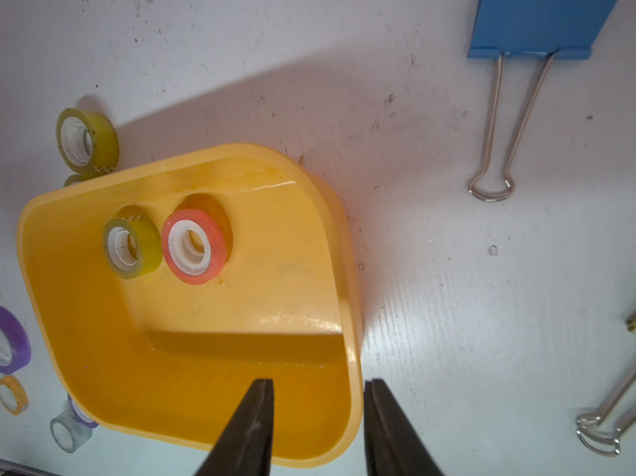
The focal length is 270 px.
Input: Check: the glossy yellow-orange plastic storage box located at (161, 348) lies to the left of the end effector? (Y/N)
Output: Y.
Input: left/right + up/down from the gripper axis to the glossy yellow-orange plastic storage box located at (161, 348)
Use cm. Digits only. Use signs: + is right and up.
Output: -16.0, -11.7
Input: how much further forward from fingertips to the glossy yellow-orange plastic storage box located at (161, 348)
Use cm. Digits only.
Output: 12.9
